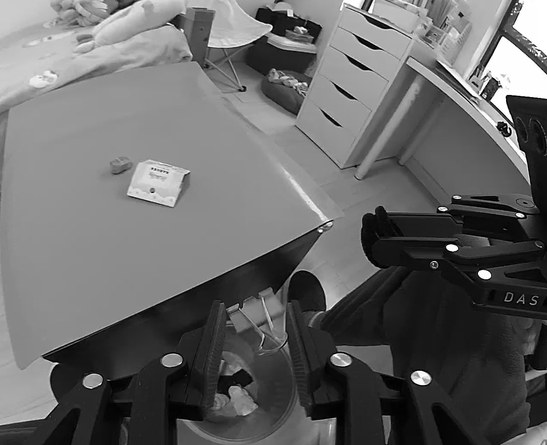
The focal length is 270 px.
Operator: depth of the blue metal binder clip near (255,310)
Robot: About 0.120 meters
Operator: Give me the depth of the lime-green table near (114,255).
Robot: About 0.245 meters
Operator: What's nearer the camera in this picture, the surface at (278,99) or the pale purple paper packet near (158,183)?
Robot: The pale purple paper packet near (158,183)
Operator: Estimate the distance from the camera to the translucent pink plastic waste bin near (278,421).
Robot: About 0.330 meters
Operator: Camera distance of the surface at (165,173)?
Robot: About 0.306 meters
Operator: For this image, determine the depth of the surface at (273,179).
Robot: About 0.392 meters
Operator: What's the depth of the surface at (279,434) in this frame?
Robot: About 0.471 meters
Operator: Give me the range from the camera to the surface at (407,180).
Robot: About 1.352 meters
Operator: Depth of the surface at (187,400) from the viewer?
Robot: About 0.059 meters
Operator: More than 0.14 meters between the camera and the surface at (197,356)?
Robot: No
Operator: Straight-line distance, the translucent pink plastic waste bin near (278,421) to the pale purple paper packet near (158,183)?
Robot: About 0.392 meters
